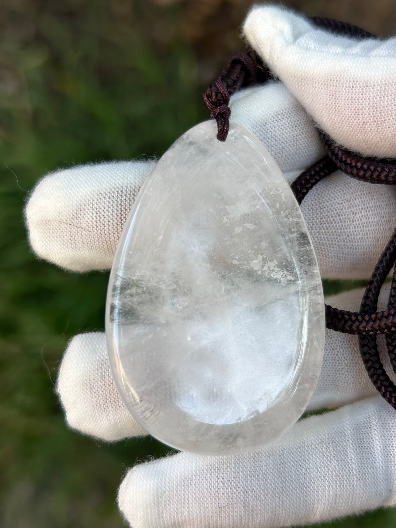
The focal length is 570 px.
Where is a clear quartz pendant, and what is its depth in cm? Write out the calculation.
Pixel: (214, 297)
Opposite edges: (211, 121), (217, 453)
Apparent size = sqrt((217 - 211)^2 + (453 - 121)^2) = 332 px
True size ≈ 6.0 cm
Depth = focal length * true size / apparent size = 570 * 6.0 / 332 = 10.3 cm
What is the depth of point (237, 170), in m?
0.104
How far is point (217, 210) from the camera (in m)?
0.103
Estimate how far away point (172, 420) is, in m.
0.100
